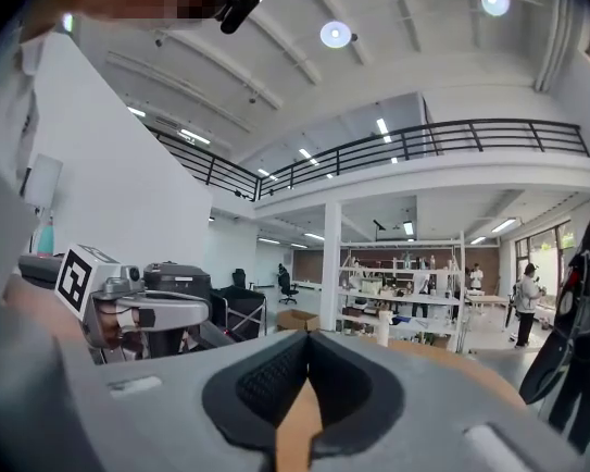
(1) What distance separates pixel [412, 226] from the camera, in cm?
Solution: about 329.9 centimetres
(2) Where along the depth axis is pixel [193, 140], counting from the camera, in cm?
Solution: about 537.9 centimetres
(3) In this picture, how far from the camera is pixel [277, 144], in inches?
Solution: about 188.1 inches
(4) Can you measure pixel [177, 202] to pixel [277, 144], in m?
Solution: about 3.999 metres
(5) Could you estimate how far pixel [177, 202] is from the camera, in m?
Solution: about 1.714 metres
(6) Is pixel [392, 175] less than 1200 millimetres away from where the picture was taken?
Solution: no
